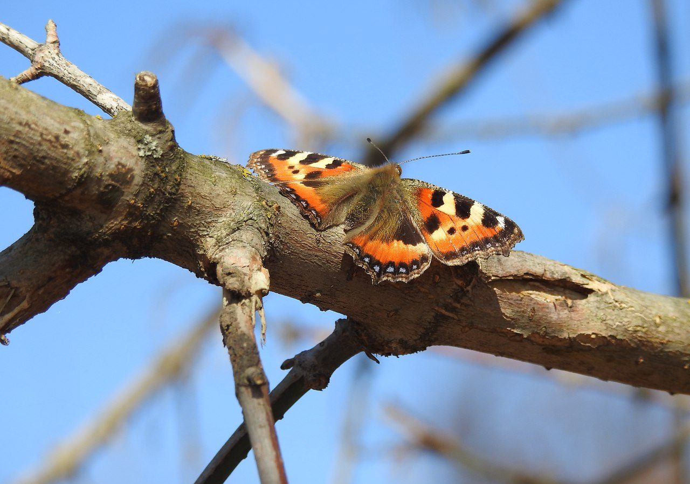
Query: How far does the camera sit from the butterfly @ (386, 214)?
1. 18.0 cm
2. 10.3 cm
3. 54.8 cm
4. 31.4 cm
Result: 1.
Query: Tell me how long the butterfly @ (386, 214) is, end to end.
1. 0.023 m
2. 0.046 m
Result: 2.
